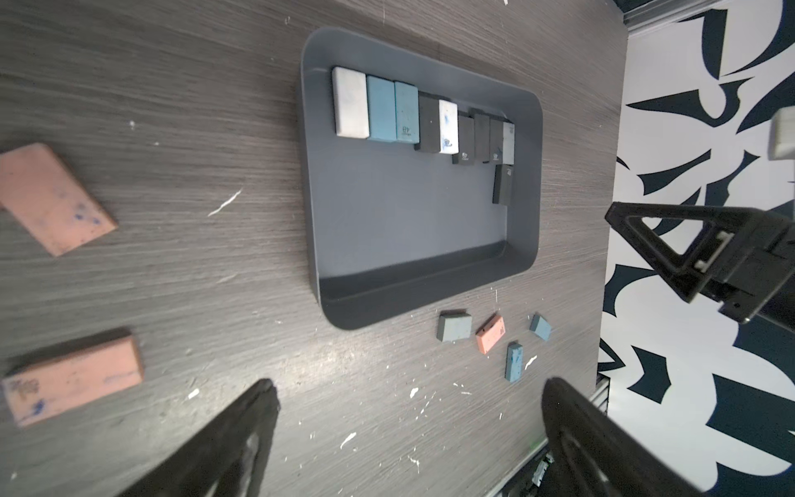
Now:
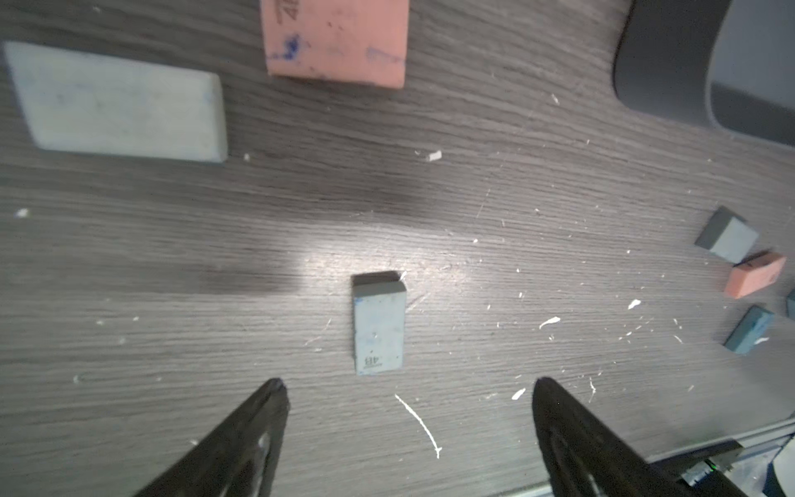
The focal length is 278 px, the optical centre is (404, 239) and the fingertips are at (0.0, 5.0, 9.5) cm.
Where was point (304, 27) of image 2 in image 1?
[46, 393]
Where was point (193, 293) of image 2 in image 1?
out of view
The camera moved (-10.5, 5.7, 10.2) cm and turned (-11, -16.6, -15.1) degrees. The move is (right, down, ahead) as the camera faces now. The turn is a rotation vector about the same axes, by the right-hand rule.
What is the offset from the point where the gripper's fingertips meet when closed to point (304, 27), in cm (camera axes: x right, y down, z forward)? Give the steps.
Same point in image 1: (46, 393)
Lens distortion: small, but non-square pixels can throw off triangulation
Depth ≈ 8.5 cm
Right of the camera ≈ -3.1 cm
Down from the camera ≈ -6.1 cm
From the fingertips = (right, down, depth) - fingertips = (-3.1, -6.1, 8.5) - (0.0, 5.0, 9.5) = (-3.1, -11.1, -1.0) cm
Would closing now pinch that exact spot? no
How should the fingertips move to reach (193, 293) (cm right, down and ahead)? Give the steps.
Same point in image 1: out of view, so can't triangulate
Depth ≈ 11.1 cm
Right of the camera ≈ -8.5 cm
Down from the camera ≈ 2.0 cm
From the fingertips = (right, down, depth) - fingertips = (-8.5, 2.0, 11.1) - (0.0, 5.0, 9.5) = (-8.5, -3.0, 1.6) cm
Would closing now pinch that exact spot? no
